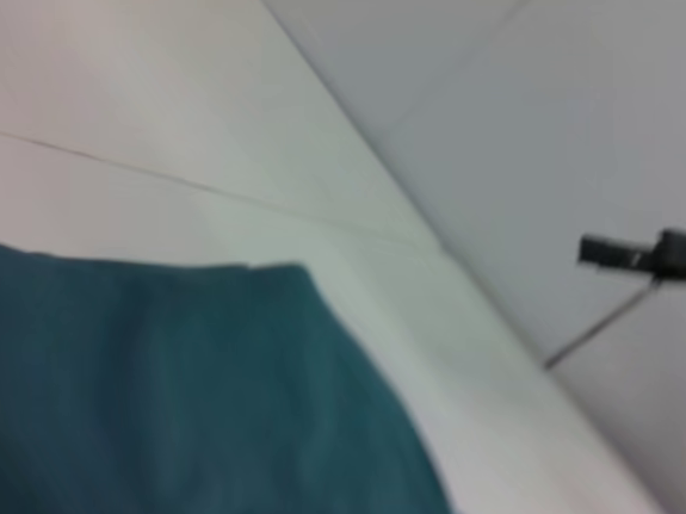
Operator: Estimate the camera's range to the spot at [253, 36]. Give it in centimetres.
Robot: 97.1 cm
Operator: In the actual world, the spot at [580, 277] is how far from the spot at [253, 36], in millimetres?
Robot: 524 mm
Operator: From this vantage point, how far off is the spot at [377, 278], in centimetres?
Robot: 68.7 cm
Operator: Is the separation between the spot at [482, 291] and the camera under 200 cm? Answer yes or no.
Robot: Yes
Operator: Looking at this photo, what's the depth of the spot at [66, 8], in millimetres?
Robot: 590 mm
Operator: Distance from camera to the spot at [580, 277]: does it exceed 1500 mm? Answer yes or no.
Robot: No
